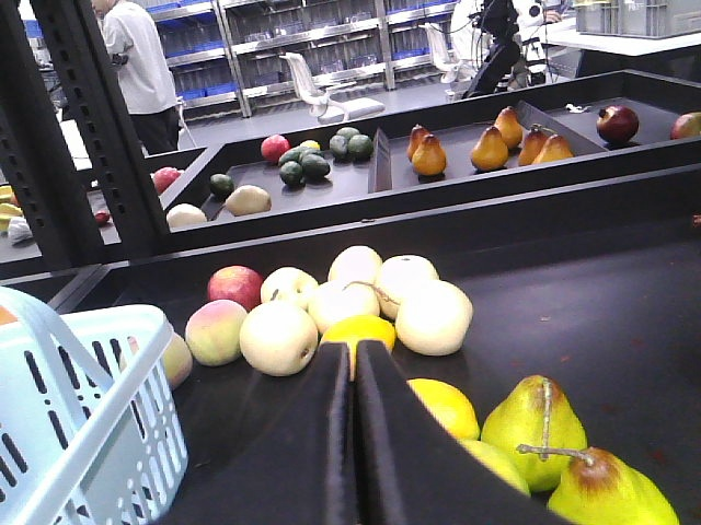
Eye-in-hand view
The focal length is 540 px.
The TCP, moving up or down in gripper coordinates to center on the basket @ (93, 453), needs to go 165 mm down.
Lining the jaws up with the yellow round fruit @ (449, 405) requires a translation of 84 mm to the right and 206 mm down.
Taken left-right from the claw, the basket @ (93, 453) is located 152 mm to the left.
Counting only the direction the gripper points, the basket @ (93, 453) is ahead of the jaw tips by 165 mm.
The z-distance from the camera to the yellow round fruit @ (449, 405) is 438 mm.
